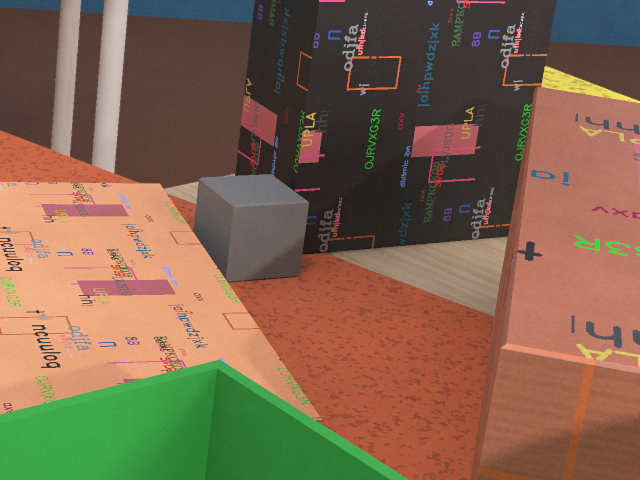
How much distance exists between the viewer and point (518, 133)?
1.628 feet

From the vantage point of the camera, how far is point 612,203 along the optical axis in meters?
0.344

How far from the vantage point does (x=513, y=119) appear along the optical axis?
1.617 feet

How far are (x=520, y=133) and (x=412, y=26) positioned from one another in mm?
60

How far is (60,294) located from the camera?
1.271 feet

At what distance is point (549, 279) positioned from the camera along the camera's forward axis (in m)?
0.293

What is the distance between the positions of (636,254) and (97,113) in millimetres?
1570

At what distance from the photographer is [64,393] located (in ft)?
1.105

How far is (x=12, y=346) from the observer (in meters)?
0.356

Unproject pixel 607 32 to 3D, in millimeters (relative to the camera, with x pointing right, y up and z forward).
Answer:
(754, 544, 3996)

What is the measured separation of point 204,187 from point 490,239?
0.109m

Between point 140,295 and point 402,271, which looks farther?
point 402,271

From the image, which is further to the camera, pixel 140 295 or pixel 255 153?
pixel 255 153

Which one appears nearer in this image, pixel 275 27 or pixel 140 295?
pixel 140 295

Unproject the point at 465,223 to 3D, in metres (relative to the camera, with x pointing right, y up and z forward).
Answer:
(0.048, 0.005, 0.499)

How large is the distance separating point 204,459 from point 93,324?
0.082 meters

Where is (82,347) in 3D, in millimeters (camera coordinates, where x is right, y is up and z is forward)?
(-56, -25, 360)

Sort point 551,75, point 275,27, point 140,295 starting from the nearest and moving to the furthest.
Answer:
point 140,295 → point 275,27 → point 551,75

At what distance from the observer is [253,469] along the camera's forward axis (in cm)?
29.1

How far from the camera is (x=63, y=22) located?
216.8 cm

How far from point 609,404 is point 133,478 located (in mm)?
91

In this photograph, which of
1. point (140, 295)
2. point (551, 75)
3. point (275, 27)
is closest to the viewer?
point (140, 295)
